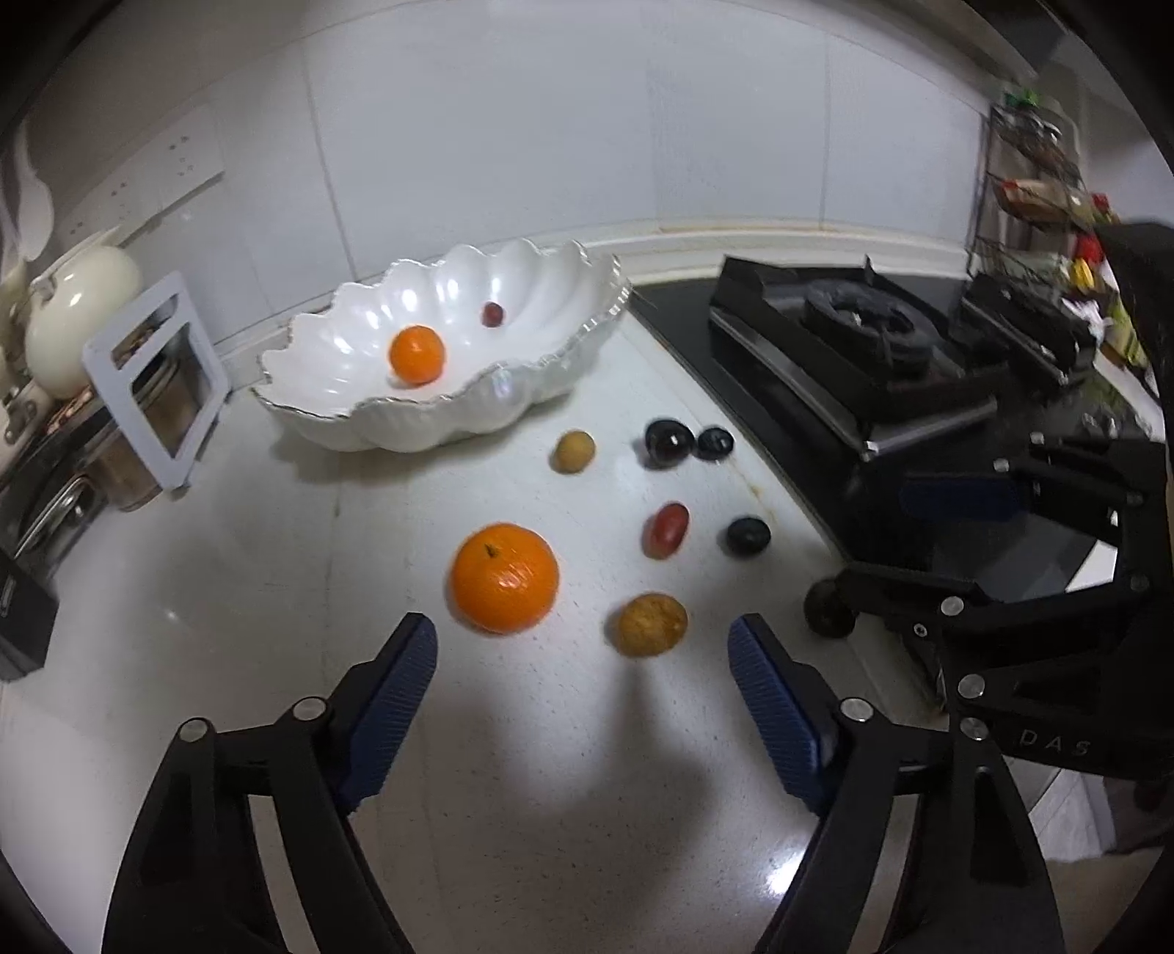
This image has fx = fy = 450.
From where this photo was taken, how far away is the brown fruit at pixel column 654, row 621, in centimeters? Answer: ~16.7 centimeters
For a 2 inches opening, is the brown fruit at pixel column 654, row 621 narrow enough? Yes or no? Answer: yes
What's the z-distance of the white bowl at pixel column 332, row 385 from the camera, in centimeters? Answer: ~31.3 centimeters
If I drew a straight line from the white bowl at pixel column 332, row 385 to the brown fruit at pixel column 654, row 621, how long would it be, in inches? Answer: ~11.9 inches
